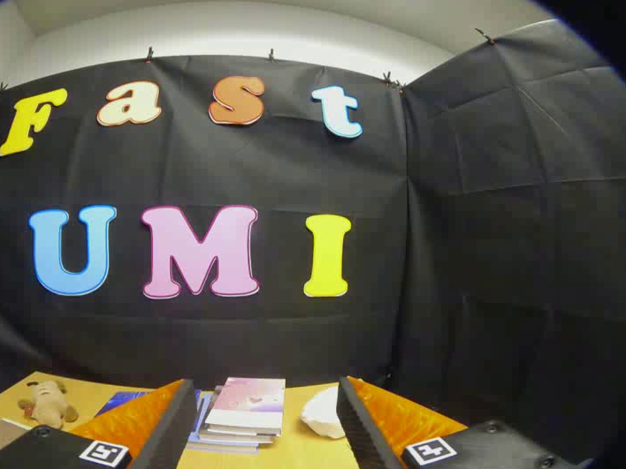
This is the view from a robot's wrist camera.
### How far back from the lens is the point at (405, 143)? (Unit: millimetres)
roughly 1106 mm

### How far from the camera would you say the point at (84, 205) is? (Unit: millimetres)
roughly 714 mm

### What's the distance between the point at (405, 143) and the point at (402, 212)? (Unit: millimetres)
roughly 339 mm

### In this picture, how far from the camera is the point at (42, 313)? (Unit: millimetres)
roughly 625 mm

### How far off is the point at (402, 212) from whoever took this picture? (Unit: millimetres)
roughly 1061 mm

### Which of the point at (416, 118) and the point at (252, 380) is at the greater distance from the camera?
the point at (416, 118)

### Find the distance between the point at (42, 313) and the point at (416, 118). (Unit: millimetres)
roughly 1632 mm

